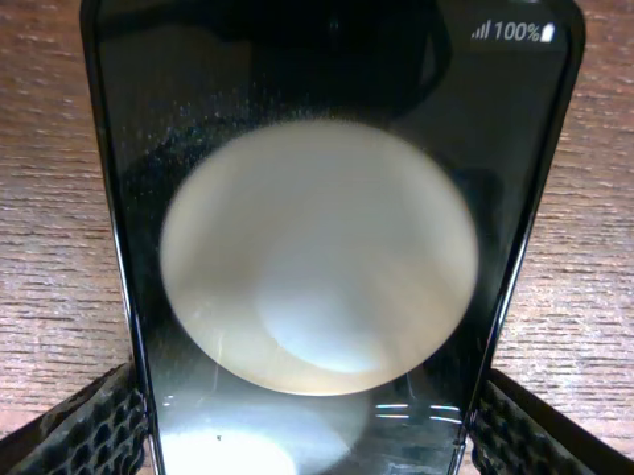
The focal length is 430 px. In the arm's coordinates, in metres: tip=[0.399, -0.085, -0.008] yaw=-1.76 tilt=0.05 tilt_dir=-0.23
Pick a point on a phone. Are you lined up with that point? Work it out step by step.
Phone: at (447, 73)
Going straight down, the gripper lands at: (313, 389)
Offset right in the image ≈ 0.019 m
Offset up in the image ≈ 0.067 m
Image right, in the arm's axes = (cos(yaw), sin(yaw)) = (cos(-1.76), sin(-1.76)) = (-0.188, -0.982)
Image up, in the arm's axes = (-sin(yaw), cos(yaw)) = (0.982, -0.188)
Move = offset right * image right + offset up * image up = 0.019 * (-0.188, -0.982) + 0.067 * (0.982, -0.188) = (0.062, -0.031) m
New position = tip + move = (0.399, -0.085) + (0.062, -0.031) = (0.461, -0.116) m
Length of the move = sqrt(0.062^2 + (-0.031)^2) = 0.069 m
Lined up (within 0.02 m)? 0.069 >= 0.02, so no
